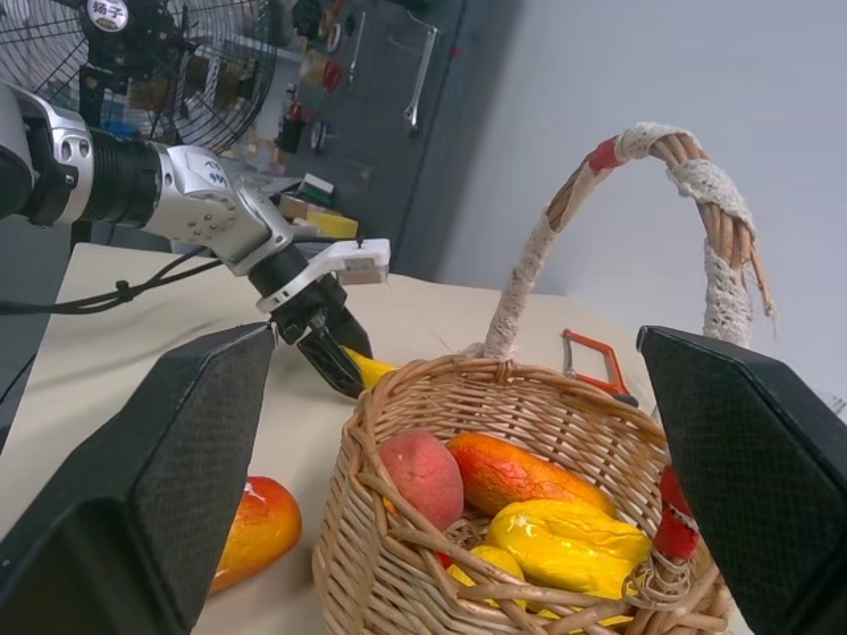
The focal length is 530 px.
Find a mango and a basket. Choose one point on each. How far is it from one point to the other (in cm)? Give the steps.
Mango: pixel (421, 468), depth: about 28.9 cm
Basket: pixel (384, 582), depth: about 19.9 cm
Difference across the image: about 2.3 cm
Depth difference = 28.9 - 19.9 = 9.0 cm
Distance = sqrt(difference across the image^2 + depth difference^2) = sqrt(2.3^2 + 9.0^2) = 9.3 cm
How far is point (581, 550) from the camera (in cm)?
27.6
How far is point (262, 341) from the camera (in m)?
0.094
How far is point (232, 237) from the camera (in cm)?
37.0
